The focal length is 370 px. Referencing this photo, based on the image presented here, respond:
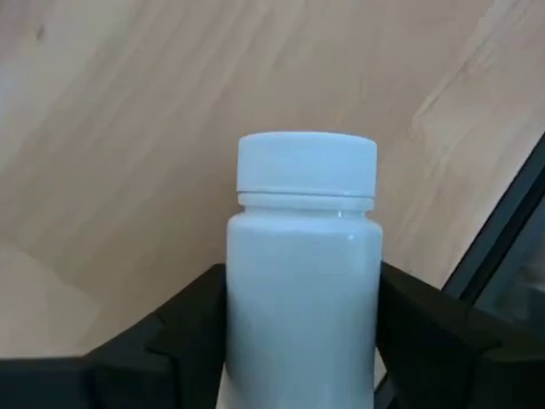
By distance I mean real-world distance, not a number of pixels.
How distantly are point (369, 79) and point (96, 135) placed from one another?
8.9cm

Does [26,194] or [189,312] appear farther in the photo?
[26,194]

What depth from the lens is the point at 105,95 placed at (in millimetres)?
110

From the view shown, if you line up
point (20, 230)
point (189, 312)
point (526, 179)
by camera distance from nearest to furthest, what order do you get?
1. point (189, 312)
2. point (20, 230)
3. point (526, 179)

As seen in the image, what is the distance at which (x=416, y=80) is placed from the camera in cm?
12.9

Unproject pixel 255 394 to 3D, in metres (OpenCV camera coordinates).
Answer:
(-0.004, 0.044, 0.085)

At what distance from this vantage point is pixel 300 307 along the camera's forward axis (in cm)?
8.1

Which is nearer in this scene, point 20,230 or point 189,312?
point 189,312

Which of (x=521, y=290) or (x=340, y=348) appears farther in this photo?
(x=521, y=290)

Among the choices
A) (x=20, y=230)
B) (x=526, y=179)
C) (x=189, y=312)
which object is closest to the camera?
(x=189, y=312)

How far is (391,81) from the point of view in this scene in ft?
0.417

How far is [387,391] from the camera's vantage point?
12.5cm

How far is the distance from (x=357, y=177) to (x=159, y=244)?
64 mm

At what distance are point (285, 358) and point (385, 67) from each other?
9.8 cm

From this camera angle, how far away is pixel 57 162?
10.8 centimetres

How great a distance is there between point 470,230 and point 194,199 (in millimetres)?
97

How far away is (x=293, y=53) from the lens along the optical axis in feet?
0.396

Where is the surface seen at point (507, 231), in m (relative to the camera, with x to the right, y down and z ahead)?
(0.085, 0.010, 0.137)

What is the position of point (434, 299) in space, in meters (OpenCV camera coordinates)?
(0.034, 0.020, 0.078)

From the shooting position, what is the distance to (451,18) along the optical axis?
5.16 inches

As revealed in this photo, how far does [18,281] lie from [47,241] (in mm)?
14

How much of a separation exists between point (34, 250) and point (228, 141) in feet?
0.219

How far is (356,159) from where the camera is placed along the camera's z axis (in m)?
0.084
